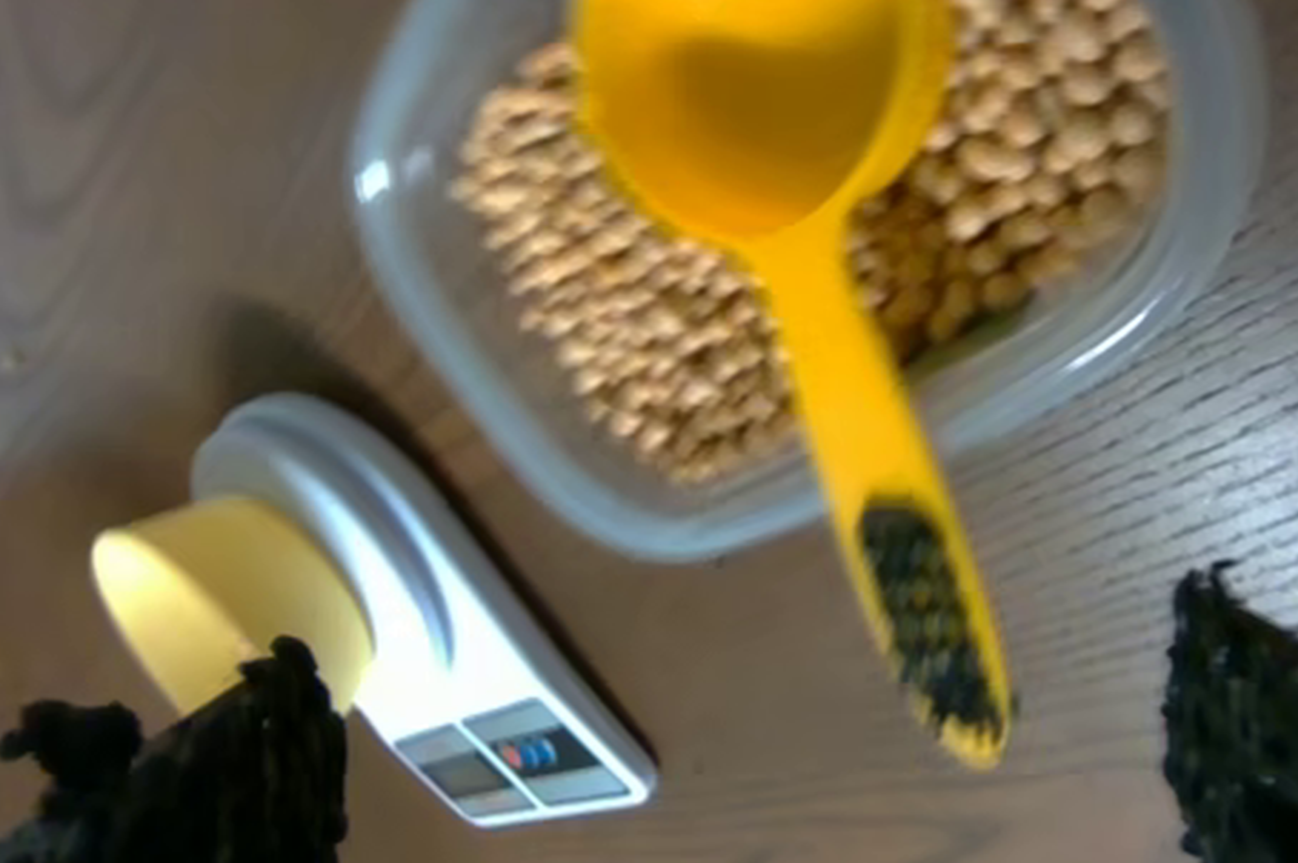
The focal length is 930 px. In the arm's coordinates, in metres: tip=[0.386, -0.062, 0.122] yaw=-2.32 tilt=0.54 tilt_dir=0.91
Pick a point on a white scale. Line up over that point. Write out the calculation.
White scale: pixel (481, 707)
Where the gripper would land: (947, 411)
Error right in the picture ≈ -0.191 m
Error up in the picture ≈ -0.224 m
Picture right, in the arm's axes = (cos(yaw), sin(yaw)) = (cos(-2.32), sin(-2.32)) = (-0.681, -0.732)
Picture up, in the arm's axes = (-sin(yaw), cos(yaw)) = (0.732, -0.681)
Move = error right · picture right + error up · picture up = -0.191 · (-0.681, -0.732) + (-0.224) · (0.732, -0.681) = (-0.034, 0.292) m
New position = tip + move = (0.386, -0.062) + (-0.034, 0.292) = (0.352, 0.230) m
Length of the move = √((-0.034)² + 0.292²) = 0.294 m
Lined up before moving (within 0.02 m)? 0.294 ≥ 0.02, so no
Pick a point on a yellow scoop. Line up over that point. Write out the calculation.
Yellow scoop: pixel (761, 18)
Where the gripper would land: (947, 411)
Error right in the picture ≈ -0.045 m
Error up in the picture ≈ 0.055 m
Picture right, in the arm's axes = (cos(yaw), sin(yaw)) = (cos(-2.32), sin(-2.32)) = (-0.681, -0.732)
Picture up, in the arm's axes = (-sin(yaw), cos(yaw)) = (0.732, -0.681)
Move = error right · picture right + error up · picture up = -0.045 · (-0.681, -0.732) + 0.055 · (0.732, -0.681) = (0.071, -0.005) m
New position = tip + move = (0.386, -0.062) + (0.071, -0.005) = (0.457, -0.067) m
Length of the move = √(0.071² + (-0.005)²) = 0.071 m
Lined up before moving (within 0.02 m)? 0.071 ≥ 0.02, so no
